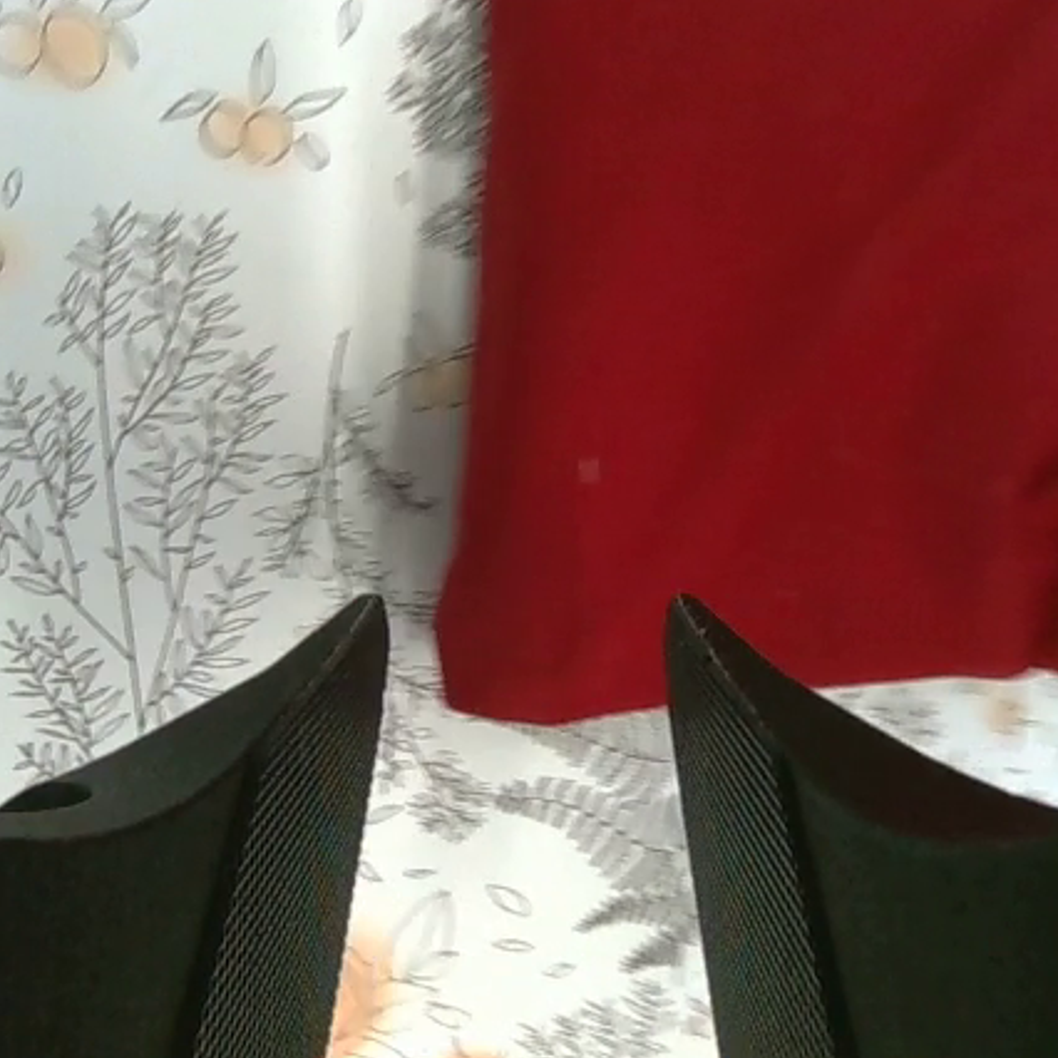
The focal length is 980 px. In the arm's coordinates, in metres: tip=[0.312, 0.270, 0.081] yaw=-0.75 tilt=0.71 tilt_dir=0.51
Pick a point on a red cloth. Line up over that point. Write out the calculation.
Red cloth: at (905, 329)
Where the gripper would land: (450, 519)
Offset right in the image: about 0.100 m
Offset up in the image: about 0.040 m
Image right, in the arm's axes = (cos(yaw), sin(yaw)) = (cos(-0.75), sin(-0.75)) = (0.732, -0.682)
Image up, in the arm's axes = (-sin(yaw), cos(yaw)) = (0.682, 0.732)
Move = offset right * image right + offset up * image up = 0.100 * (0.732, -0.682) + 0.040 * (0.682, 0.732) = (0.100, -0.039) m
Target = tip + move = (0.312, 0.270) + (0.100, -0.039) = (0.412, 0.231) m
Distance to move = sqrt(0.100^2 + (-0.039)^2) = 0.107 m
Lined up before moving (within 0.02 m)? 0.107 >= 0.02, so no
